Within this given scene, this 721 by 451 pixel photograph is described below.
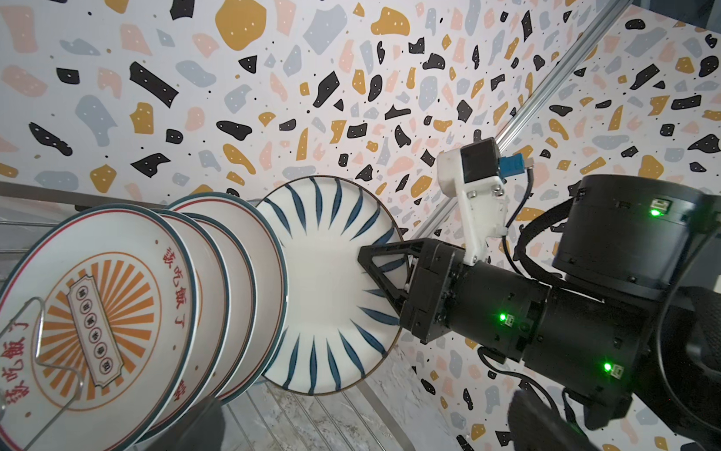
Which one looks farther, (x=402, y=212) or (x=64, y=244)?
(x=402, y=212)

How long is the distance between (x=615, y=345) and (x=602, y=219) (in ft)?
0.221

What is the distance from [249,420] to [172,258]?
0.227 meters

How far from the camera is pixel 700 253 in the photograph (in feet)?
0.488

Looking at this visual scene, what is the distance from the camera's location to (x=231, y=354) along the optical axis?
9.60 inches

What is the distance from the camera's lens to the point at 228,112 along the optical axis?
45.8 cm

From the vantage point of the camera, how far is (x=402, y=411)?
0.548 meters

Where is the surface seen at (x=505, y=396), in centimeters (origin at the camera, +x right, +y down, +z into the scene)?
(33.1, 36.5, 63.6)

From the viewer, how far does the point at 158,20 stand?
36.8 centimetres

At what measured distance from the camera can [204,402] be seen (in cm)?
8.6

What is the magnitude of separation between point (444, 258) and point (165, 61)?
41.9cm

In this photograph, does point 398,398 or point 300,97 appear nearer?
point 300,97

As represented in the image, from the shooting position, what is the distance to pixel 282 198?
1.030ft

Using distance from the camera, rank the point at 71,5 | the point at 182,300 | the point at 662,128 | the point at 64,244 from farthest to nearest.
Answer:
the point at 662,128, the point at 71,5, the point at 64,244, the point at 182,300

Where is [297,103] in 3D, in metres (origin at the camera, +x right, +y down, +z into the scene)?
(-0.104, -0.187, 0.502)

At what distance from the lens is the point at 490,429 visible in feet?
2.070

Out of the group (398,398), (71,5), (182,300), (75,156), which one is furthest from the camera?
(398,398)

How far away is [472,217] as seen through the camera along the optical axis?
0.772 feet

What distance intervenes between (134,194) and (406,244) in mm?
440

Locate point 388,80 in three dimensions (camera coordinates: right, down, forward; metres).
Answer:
(0.052, -0.248, 0.559)

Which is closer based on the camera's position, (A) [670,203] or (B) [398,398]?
(A) [670,203]

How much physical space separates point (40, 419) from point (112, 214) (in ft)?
0.489

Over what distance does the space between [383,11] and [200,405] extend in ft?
1.808
